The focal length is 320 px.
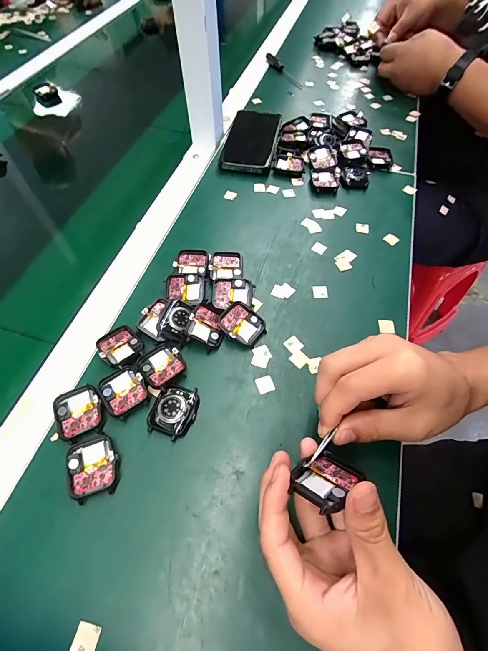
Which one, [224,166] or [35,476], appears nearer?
[35,476]

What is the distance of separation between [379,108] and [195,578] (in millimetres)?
734

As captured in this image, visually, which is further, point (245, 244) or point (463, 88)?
point (463, 88)

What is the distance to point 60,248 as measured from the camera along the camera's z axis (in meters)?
0.863

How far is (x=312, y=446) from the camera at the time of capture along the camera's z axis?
23.2cm

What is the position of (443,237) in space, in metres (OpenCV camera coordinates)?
(0.397, -0.175, 0.642)

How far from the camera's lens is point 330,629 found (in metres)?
0.175

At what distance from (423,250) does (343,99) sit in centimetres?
32.8

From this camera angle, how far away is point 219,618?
222 millimetres

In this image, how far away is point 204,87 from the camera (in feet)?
1.401

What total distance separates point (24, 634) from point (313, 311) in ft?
1.129

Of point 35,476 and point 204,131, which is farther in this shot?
point 204,131

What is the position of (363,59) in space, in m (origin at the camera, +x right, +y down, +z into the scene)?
(0.252, -0.562, 0.684)

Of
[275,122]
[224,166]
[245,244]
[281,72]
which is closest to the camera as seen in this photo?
[245,244]

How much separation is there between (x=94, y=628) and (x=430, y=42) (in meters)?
0.883

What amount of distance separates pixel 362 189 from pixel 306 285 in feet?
0.642

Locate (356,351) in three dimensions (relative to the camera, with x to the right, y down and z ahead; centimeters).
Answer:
(8.4, 1.9, 24.0)

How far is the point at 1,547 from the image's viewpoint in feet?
0.792

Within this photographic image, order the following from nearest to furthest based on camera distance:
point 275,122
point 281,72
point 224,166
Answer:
point 224,166
point 275,122
point 281,72

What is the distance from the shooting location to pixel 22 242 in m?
0.830

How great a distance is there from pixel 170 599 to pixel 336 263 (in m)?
0.351

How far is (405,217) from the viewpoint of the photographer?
42.6cm

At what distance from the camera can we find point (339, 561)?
213 millimetres
